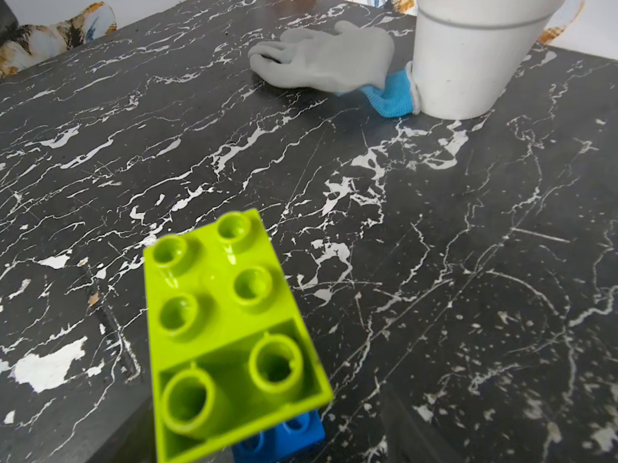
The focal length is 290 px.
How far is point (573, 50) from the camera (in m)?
0.278
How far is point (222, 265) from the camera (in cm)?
7.1
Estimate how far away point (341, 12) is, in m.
0.395
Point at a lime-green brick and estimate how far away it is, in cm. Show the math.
Pixel: (206, 353)
Opposite edges: (150, 361), (295, 301)
Size in pixels = sqrt((295 - 150)^2 + (361 - 301)^2) = 157 px
Actual size: about 3.2 cm
Depth = focal length * actual size / size in pixels = 290 * 3.2 / 157 = 5.9 cm
